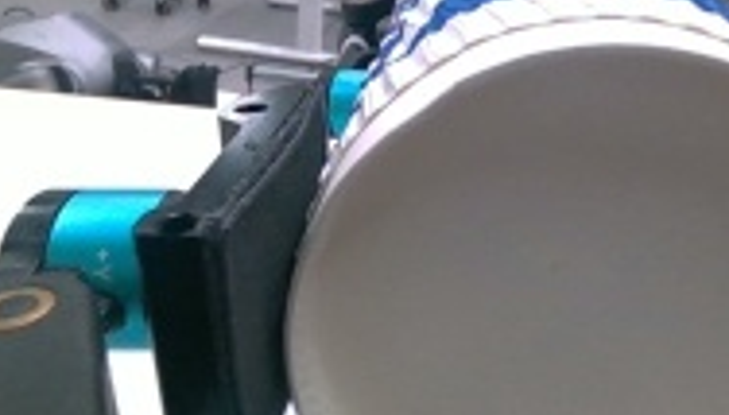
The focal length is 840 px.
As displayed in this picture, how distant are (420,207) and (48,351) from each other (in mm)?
33

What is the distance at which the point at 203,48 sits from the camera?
2.771m

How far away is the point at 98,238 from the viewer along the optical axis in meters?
0.086

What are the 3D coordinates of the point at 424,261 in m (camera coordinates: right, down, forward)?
(0.006, 0.005, 0.083)

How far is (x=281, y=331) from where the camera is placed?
3.52 inches

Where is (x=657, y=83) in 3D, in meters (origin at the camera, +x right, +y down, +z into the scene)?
(0.026, -0.011, 0.070)

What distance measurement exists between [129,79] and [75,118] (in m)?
1.476

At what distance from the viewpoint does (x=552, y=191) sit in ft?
0.255

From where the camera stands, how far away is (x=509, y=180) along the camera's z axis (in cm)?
7.8

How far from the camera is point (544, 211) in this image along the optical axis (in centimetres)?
7.9

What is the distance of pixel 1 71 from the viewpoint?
1.919m

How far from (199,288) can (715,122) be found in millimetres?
48

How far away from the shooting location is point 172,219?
0.078 meters

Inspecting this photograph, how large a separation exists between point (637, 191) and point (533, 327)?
0.057 ft

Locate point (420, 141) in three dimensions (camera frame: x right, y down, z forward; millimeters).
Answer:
(5, -6, 78)

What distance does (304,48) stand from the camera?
9.100ft

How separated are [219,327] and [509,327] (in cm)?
2.8

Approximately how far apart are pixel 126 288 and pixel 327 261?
19 millimetres
